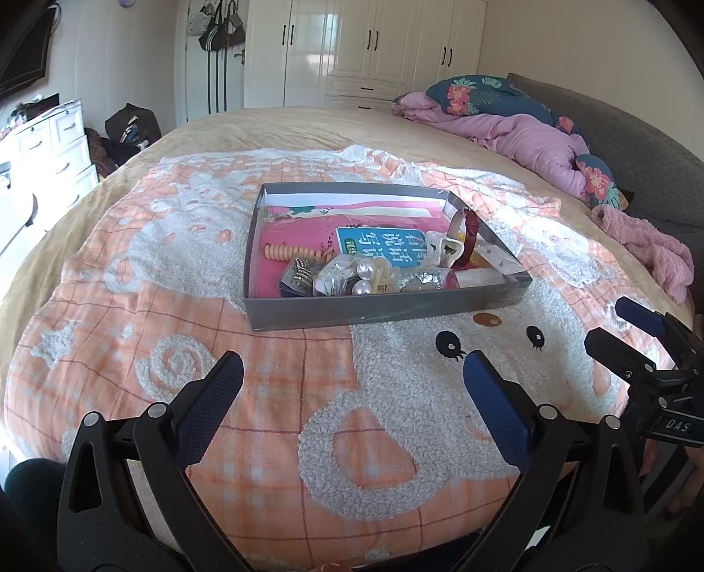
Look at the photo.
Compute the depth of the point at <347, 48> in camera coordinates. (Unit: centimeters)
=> About 185.6 cm from the camera.
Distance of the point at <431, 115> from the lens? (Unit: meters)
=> Maybe 1.313 m.
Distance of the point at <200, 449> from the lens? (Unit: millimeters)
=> Close to 63 mm.
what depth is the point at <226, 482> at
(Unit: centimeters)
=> It's 12.6 cm away.
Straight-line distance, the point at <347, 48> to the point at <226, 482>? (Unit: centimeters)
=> Estimated: 289.5 cm.
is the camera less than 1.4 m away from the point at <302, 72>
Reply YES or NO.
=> NO
